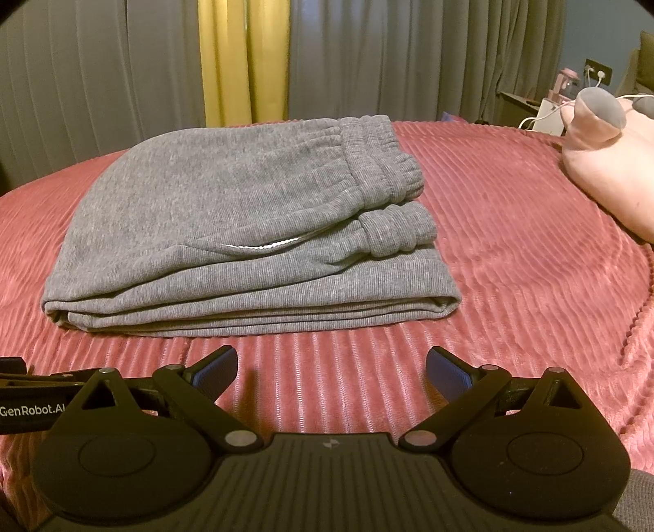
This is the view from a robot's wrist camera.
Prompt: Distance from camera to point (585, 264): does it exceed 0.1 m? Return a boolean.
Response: true

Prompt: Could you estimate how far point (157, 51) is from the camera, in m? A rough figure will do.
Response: 0.71

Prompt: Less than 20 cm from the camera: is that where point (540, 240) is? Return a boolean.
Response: false

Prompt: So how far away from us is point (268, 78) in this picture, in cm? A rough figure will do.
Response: 91

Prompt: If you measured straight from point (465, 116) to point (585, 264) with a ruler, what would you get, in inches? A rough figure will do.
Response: 44

